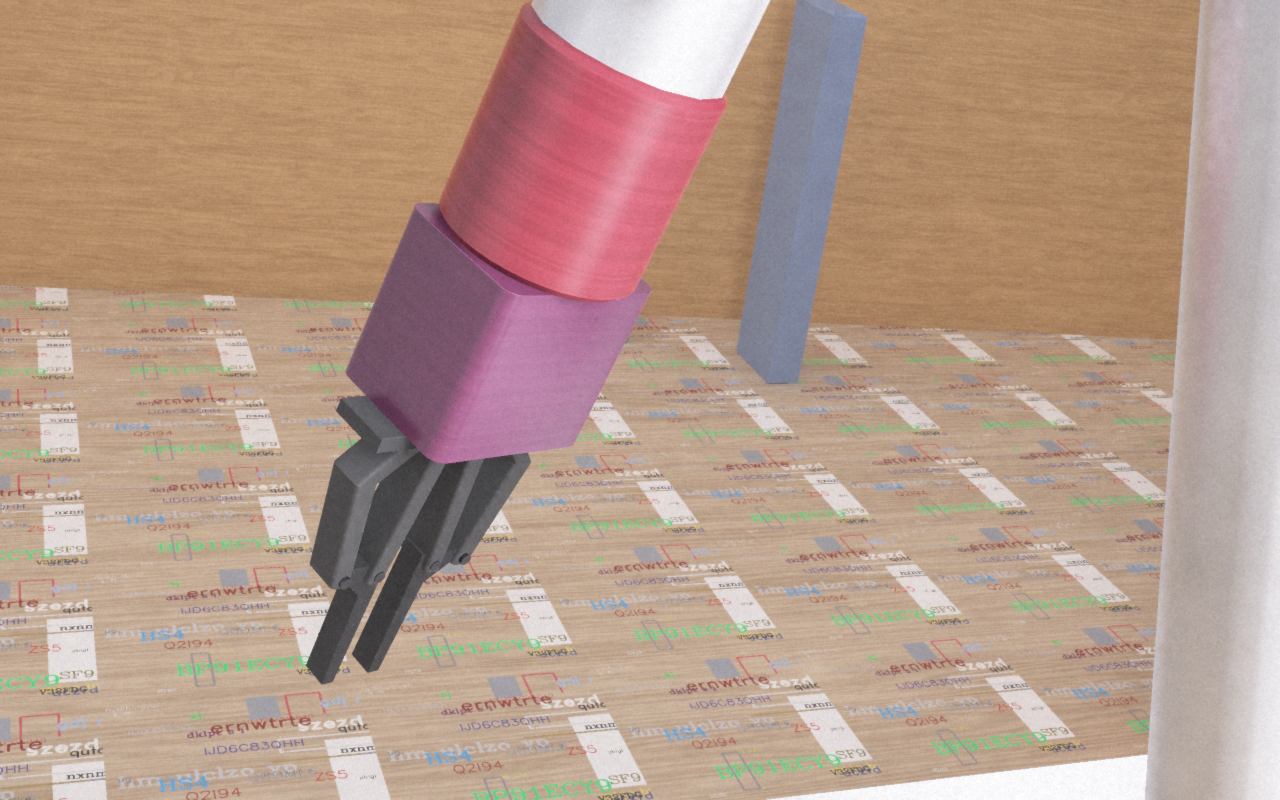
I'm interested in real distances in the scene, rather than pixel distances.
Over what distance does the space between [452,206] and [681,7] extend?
0.10 meters

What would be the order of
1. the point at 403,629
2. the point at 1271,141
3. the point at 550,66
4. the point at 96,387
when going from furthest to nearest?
the point at 96,387 → the point at 403,629 → the point at 550,66 → the point at 1271,141

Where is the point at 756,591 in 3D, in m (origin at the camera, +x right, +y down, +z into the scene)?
(0.202, 0.333, 2.805)

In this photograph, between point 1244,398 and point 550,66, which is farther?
point 550,66

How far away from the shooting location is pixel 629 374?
3.61 metres

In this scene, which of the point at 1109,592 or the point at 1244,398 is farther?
the point at 1109,592

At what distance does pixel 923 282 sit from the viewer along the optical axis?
4087 mm

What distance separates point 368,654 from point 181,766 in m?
1.71

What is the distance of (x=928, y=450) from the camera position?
11.314ft

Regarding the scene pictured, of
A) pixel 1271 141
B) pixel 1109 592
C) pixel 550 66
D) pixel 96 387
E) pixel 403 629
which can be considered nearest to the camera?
pixel 1271 141

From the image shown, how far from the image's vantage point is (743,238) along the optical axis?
3.93 meters

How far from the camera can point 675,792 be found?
226.5cm

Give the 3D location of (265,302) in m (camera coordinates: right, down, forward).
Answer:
(-0.859, -0.224, 3.704)

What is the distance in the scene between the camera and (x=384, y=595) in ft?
1.93

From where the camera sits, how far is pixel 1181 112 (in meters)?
4.04

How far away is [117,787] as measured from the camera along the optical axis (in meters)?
2.12

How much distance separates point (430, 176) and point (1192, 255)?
133.00 inches

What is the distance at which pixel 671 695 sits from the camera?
2.48m

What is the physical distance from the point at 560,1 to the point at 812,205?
10.098 ft

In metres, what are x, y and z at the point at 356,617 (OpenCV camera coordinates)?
(-0.100, 0.076, 0.568)

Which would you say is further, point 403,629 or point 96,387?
point 96,387

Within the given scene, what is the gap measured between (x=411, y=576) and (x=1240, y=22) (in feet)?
1.10

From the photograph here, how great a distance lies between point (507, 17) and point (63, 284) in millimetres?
1159
